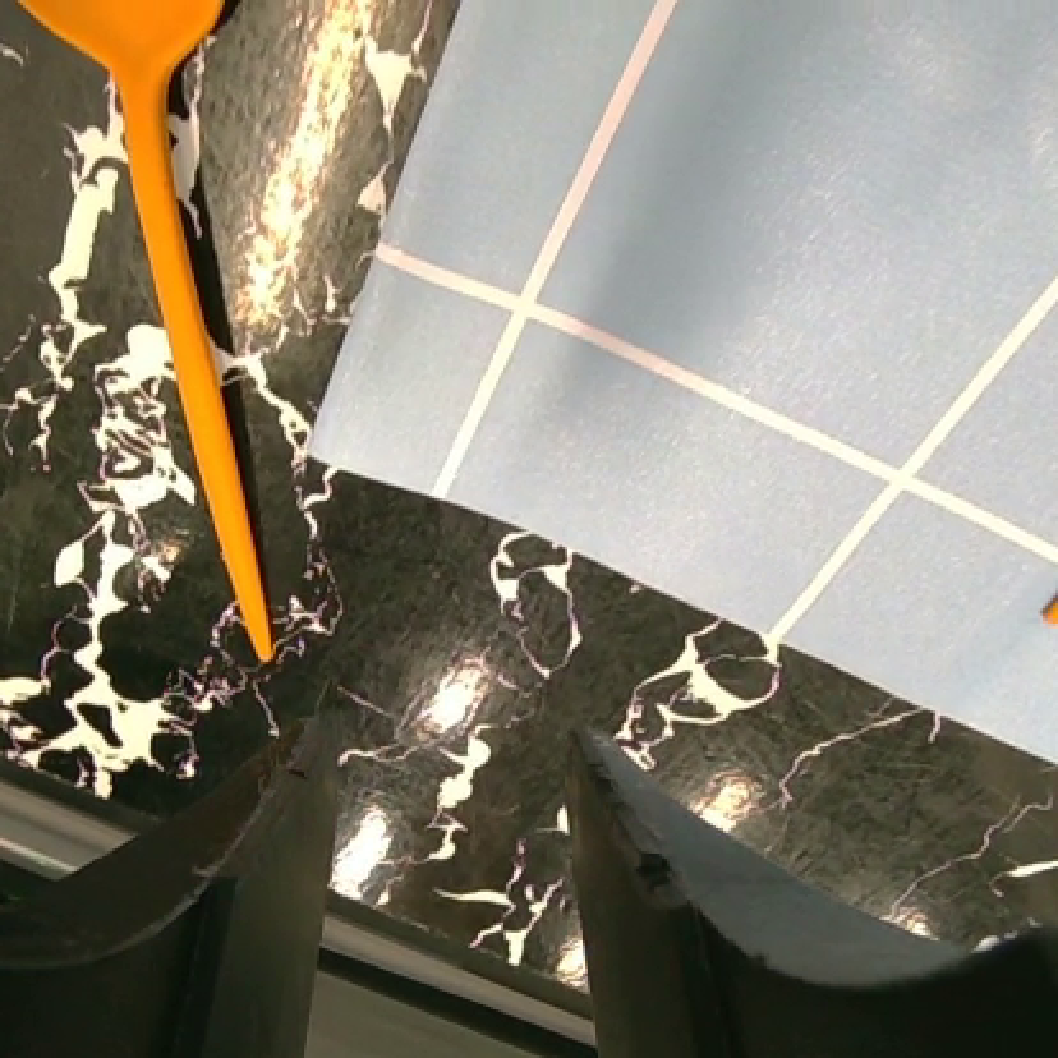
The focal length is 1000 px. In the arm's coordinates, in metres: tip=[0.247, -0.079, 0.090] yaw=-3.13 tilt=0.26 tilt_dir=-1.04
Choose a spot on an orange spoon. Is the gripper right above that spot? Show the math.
Orange spoon: at (139, 39)
Spot straight below the gripper: (505, 492)
Error right in the picture ≈ -0.065 m
Error up in the picture ≈ 0.084 m
Picture right, in the arm's axes = (cos(yaw), sin(yaw)) = (cos(-3.13), sin(-3.13)) = (-1.000, -0.012)
Picture up, in the arm's axes = (-sin(yaw), cos(yaw)) = (0.012, -1.000)
Move = error right · picture right + error up · picture up = -0.065 · (-1.000, -0.012) + 0.084 · (0.012, -1.000) = (0.066, -0.083) m
New position = tip + move = (0.247, -0.079) + (0.066, -0.083) = (0.313, -0.162) m
Distance to move = √(0.066² + (-0.083)²) = 0.106 m
Lined up (within 0.02 m)? 0.106 ≥ 0.02, so no
